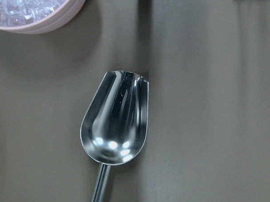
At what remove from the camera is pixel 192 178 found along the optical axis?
0.326 metres

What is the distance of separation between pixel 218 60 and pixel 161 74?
9.2 centimetres

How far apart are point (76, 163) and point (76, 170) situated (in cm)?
1.1

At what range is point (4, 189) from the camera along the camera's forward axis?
1.153ft

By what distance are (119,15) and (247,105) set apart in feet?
0.821

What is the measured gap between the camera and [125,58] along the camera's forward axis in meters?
0.340

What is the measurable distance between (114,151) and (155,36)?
0.629 feet

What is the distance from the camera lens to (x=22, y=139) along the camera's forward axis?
35.1cm

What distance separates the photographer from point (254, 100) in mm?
322

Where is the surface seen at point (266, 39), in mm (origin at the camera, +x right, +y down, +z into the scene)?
(205, -96, 322)

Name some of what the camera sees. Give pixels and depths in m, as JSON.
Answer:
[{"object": "metal scoop", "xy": [117, 125], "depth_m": 0.305}]

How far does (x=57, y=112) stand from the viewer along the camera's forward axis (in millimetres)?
347

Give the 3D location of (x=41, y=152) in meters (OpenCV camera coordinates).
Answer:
(-0.157, 0.088, 0.348)

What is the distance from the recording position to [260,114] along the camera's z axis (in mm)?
320

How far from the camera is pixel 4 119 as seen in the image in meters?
0.356
